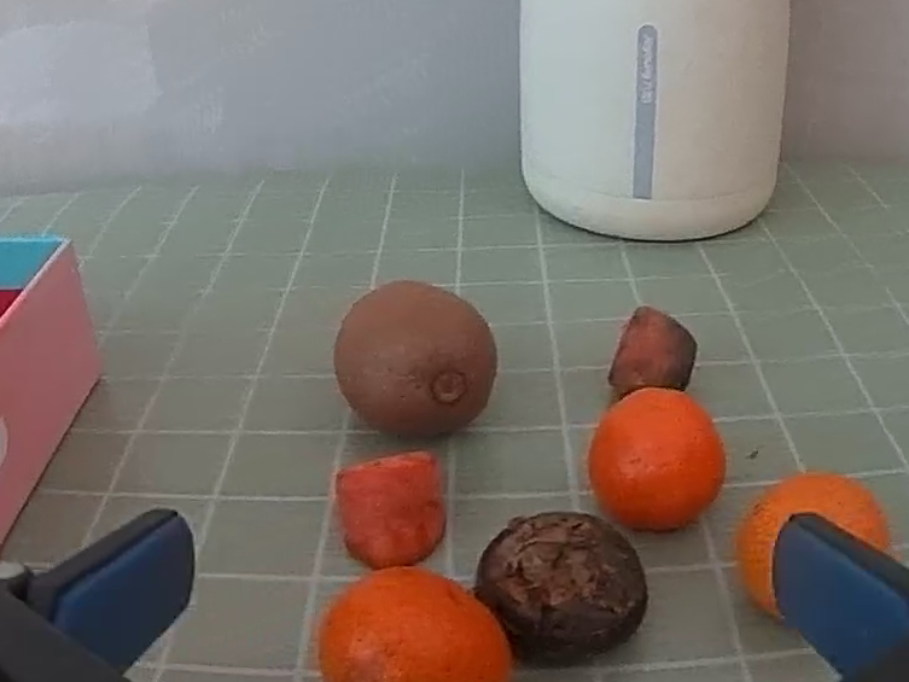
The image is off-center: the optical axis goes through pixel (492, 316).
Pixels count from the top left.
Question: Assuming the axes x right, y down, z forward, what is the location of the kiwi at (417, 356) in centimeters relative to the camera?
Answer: (-2.1, 1.4, 26.3)

